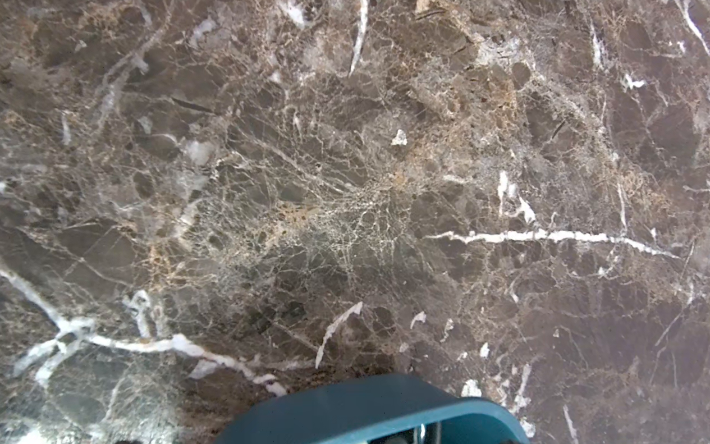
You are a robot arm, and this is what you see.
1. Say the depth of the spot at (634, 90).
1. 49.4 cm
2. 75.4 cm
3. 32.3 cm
3
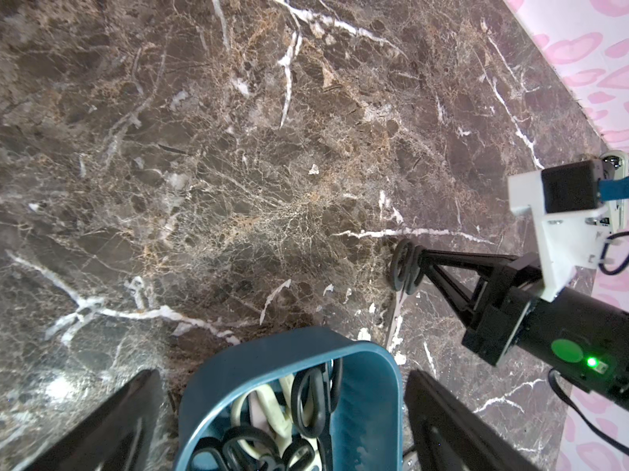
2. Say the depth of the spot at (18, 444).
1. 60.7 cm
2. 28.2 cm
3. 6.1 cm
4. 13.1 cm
4
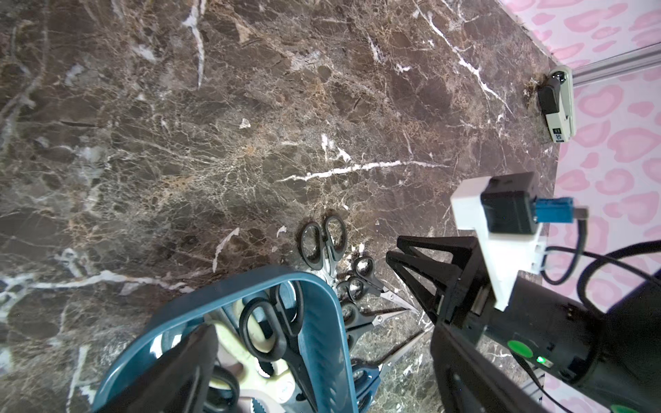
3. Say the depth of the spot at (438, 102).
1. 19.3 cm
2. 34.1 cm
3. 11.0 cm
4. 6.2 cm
2
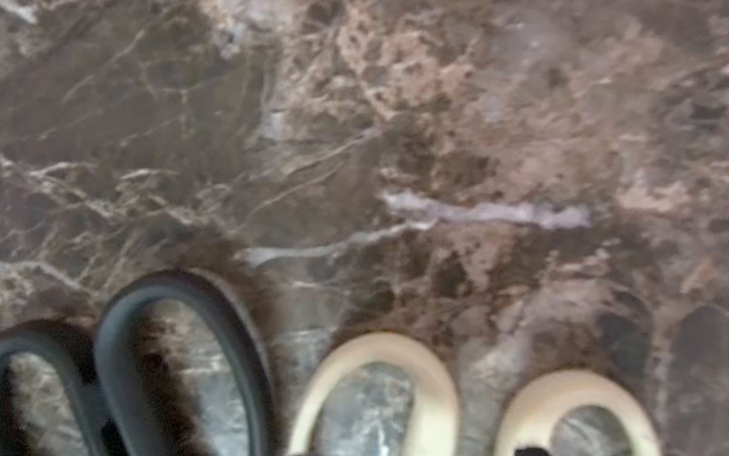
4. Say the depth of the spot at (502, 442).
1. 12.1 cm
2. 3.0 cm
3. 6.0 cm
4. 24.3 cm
1
